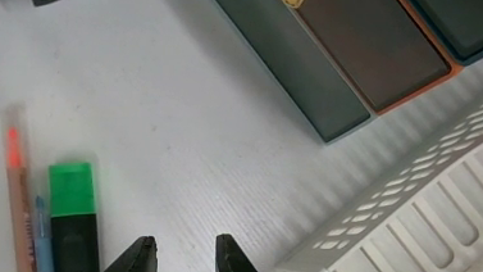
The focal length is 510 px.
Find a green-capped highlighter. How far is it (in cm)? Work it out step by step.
Position in the image: (74, 229)
Endpoints: (50, 233), (96, 230)
Size in pixels = √((96 − 50)² + (233 − 230)²) = 46 px
Real size ≈ 2.8 cm
Distance = focal length × real size / size in pixels = 510 × 2.8 / 46 = 31.0 cm
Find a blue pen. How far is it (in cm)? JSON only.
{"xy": [45, 249], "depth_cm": 30.5}
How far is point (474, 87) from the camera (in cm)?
35.1
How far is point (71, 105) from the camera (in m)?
0.326
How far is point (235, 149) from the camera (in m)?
0.332
